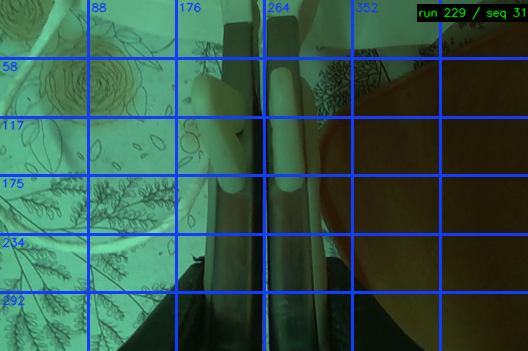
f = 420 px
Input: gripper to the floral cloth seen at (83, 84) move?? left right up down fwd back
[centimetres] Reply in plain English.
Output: Move the gripper 7.8 centimeters to the left, 1.2 centimeters up and 10.3 centimeters forward.
